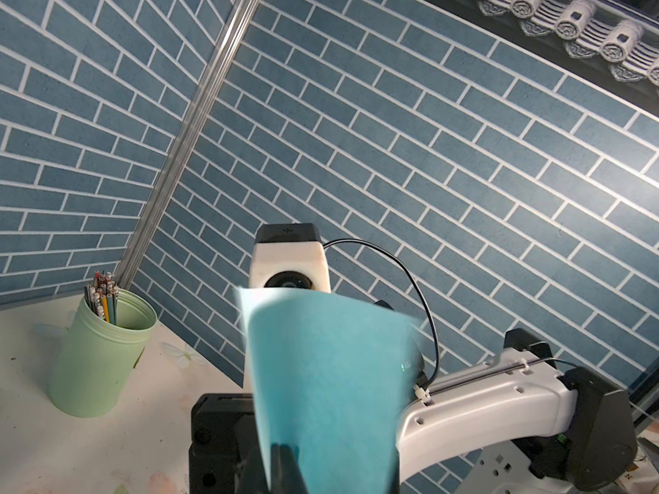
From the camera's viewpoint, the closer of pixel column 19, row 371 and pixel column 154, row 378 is pixel column 19, row 371.
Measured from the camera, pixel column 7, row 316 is 447 mm away.
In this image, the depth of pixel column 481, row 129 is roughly 668 mm.
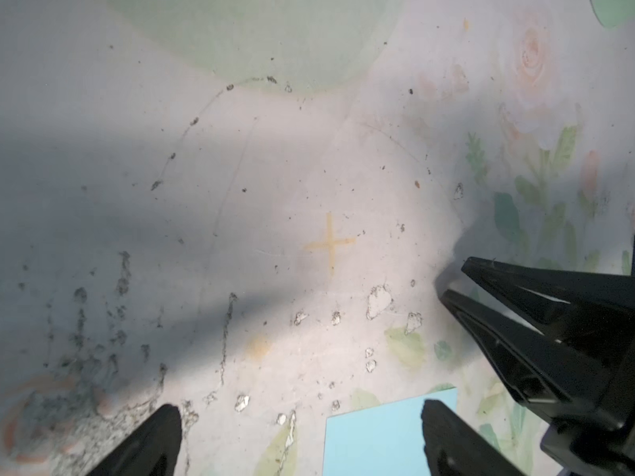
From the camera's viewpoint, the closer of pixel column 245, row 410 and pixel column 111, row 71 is pixel column 111, row 71.
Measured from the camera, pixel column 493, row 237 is 226 mm away.
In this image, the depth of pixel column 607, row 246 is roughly 344 mm.
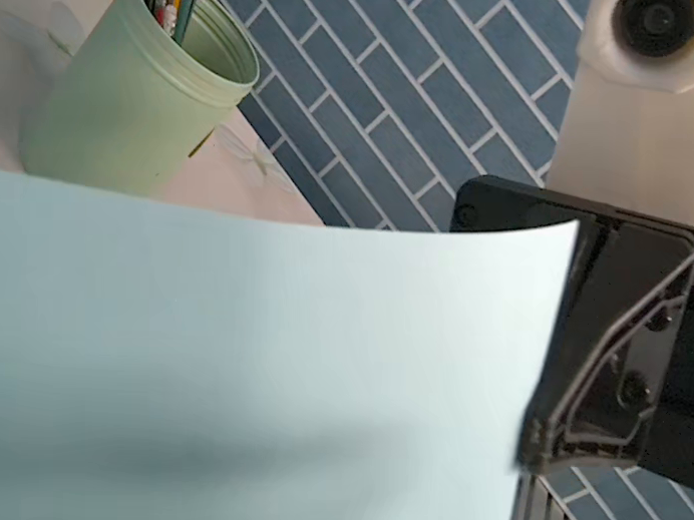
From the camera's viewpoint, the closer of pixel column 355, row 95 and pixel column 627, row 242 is pixel column 627, row 242.
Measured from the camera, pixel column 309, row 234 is 108 mm away.
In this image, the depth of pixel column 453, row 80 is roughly 720 mm.
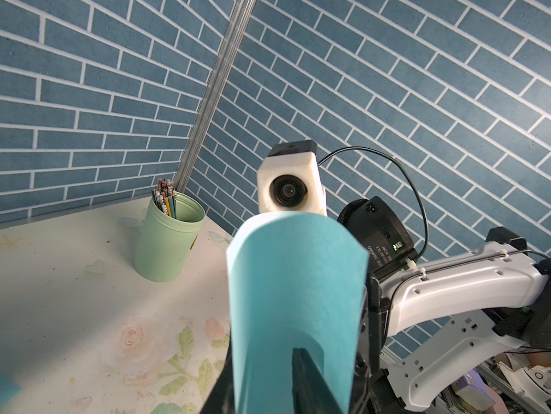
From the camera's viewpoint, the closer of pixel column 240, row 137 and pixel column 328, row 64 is pixel column 328, row 64.
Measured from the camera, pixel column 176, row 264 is 486 mm away.
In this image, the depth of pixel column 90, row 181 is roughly 541 mm.
